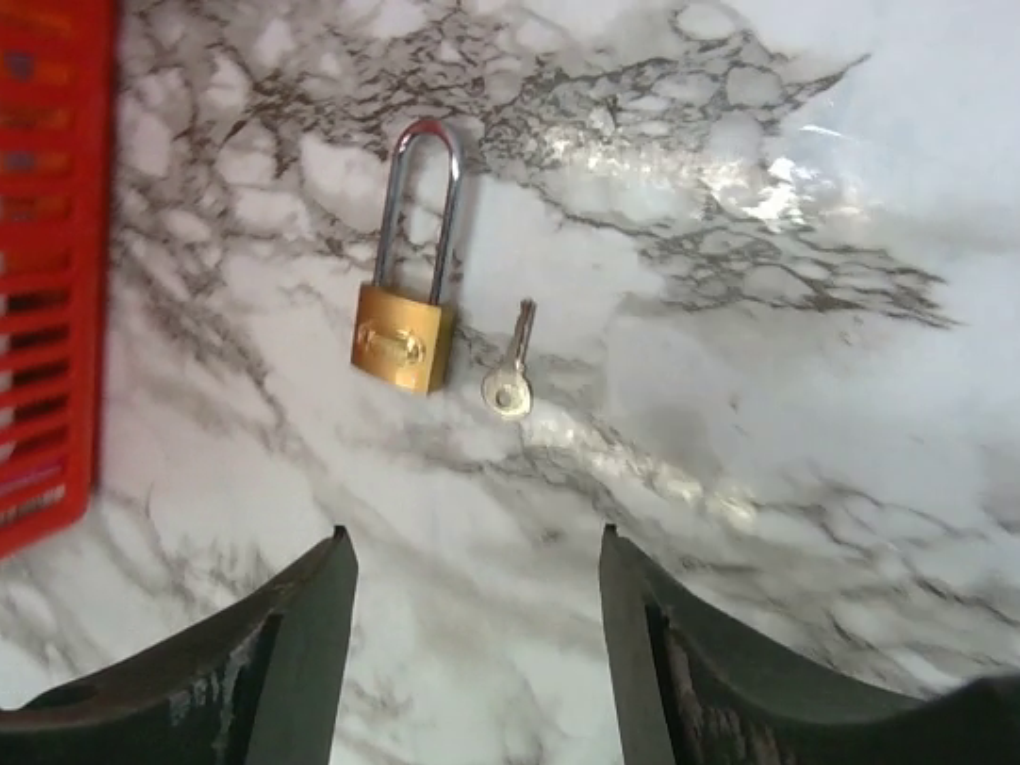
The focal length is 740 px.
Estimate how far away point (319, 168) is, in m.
0.227
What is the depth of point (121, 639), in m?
0.352
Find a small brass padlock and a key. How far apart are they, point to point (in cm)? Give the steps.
Small brass padlock: pixel (402, 334), depth ≈ 21.3 cm
Key: pixel (508, 390), depth ≈ 21.5 cm
Gap in the image plane ≈ 3.4 cm
Depth gap = 21.5 - 21.3 = 0.2 cm
Straight-line distance = sqrt(gap in the image plane^2 + depth gap^2) = sqrt(3.4^2 + 0.2^2) = 3.4 cm
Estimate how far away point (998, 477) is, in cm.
16.0
